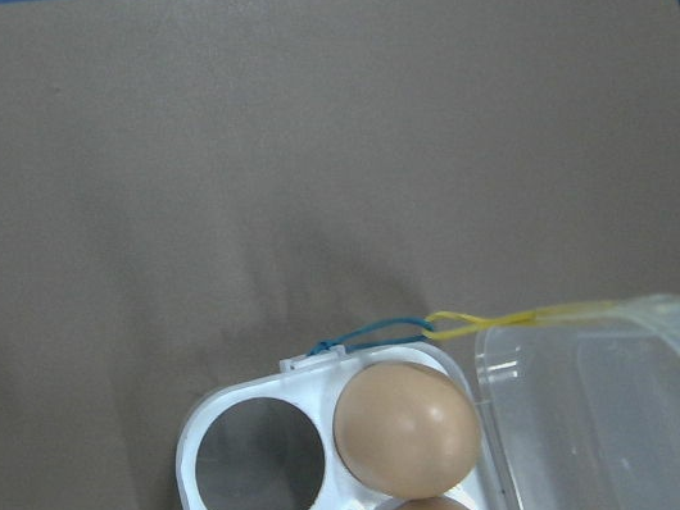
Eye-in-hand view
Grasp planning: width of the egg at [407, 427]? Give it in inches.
1.8 inches or so.
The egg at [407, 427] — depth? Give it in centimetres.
17.9 centimetres from the camera.
